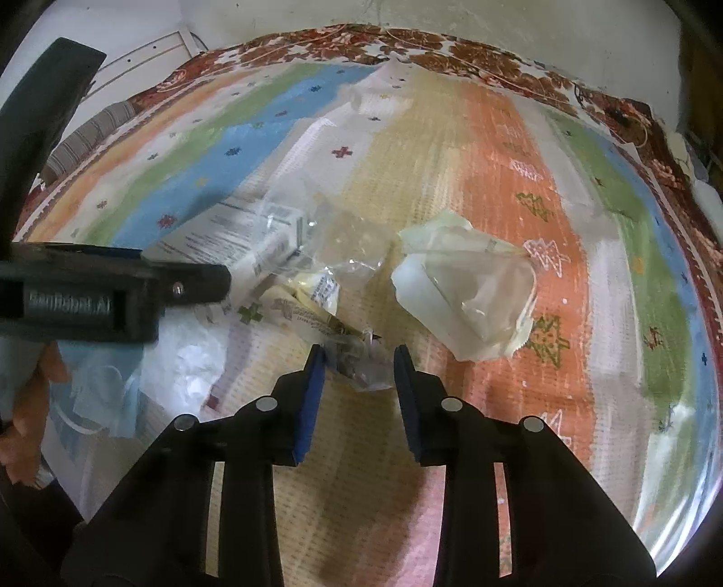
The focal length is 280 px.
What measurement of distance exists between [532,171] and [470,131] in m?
0.095

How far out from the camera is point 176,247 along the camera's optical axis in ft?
0.464

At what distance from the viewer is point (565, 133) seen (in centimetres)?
34.8

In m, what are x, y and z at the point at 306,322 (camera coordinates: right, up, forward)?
(-0.025, -0.017, 0.132)

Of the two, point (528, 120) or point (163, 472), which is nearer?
point (163, 472)

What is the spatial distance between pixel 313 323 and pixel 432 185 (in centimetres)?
15.8

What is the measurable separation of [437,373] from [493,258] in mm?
71

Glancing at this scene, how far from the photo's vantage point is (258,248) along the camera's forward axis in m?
0.150

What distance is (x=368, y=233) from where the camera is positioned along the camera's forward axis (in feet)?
0.624

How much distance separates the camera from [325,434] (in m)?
0.119

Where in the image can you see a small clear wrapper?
(366, 366)

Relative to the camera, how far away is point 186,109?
42.6 cm

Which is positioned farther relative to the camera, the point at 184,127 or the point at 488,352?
the point at 184,127

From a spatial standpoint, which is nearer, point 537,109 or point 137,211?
point 137,211

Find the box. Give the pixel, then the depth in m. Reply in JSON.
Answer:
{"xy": [235, 244], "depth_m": 0.149}

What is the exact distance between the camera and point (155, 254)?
0.134m

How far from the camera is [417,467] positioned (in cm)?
10.8

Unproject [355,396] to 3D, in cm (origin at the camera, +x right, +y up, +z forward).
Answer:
(-0.2, -5.5, 13.0)

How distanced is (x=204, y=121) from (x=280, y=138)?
21.5 cm
